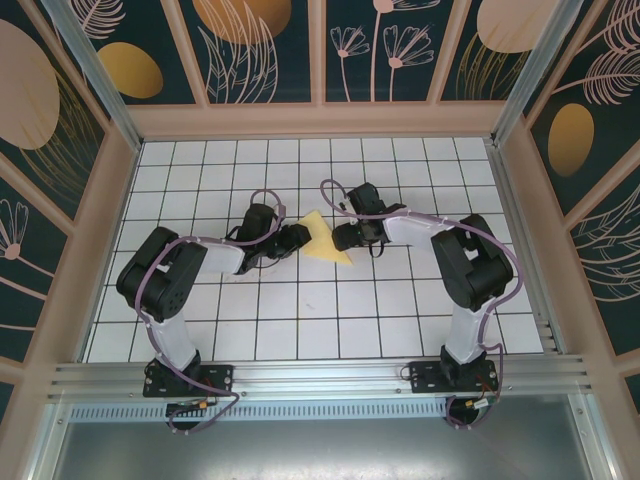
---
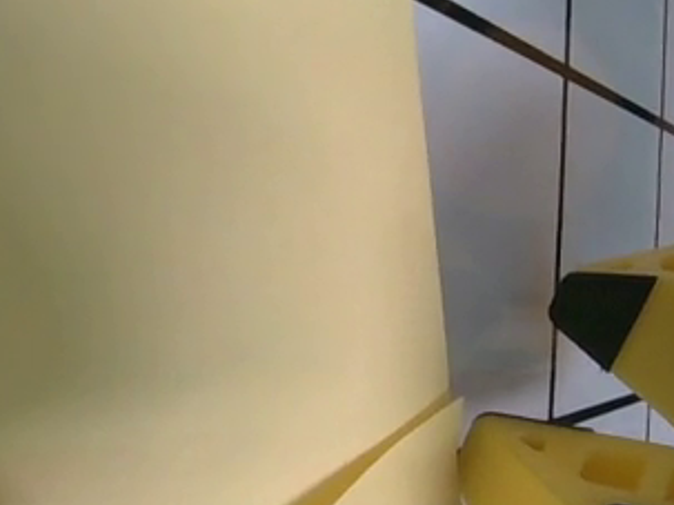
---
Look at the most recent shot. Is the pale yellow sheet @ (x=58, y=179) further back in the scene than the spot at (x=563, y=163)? no
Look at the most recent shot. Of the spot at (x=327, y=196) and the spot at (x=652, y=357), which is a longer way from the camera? spot at (x=652, y=357)
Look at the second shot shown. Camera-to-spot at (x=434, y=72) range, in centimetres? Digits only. 19.2
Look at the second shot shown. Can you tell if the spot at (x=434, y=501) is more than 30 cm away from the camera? no
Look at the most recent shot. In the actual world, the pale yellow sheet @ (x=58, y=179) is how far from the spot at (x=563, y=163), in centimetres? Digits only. 18.8
